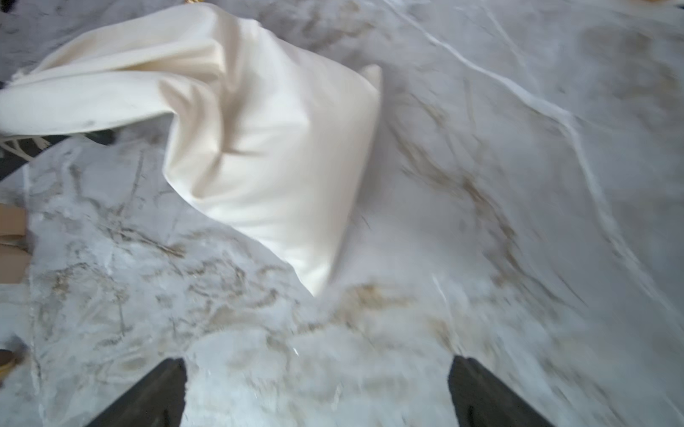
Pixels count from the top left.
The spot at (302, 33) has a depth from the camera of 30.4 centimeters.
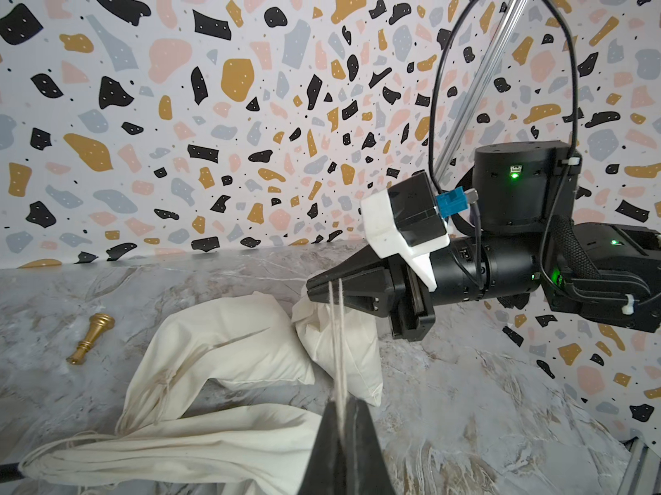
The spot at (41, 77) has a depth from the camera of 38.8 centimeters.
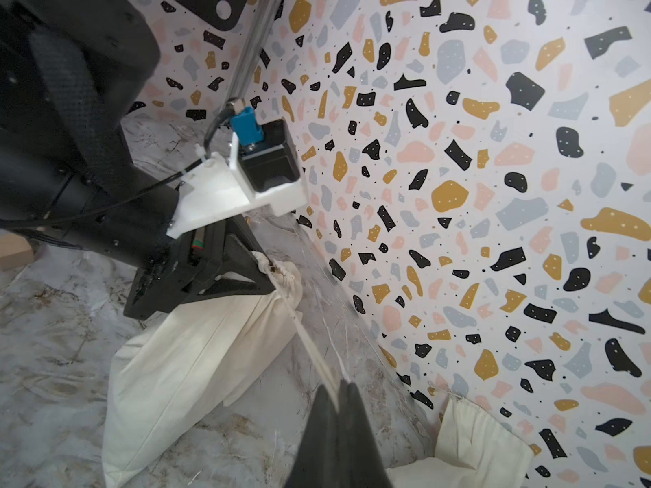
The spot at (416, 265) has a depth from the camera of 57.4 centimeters.
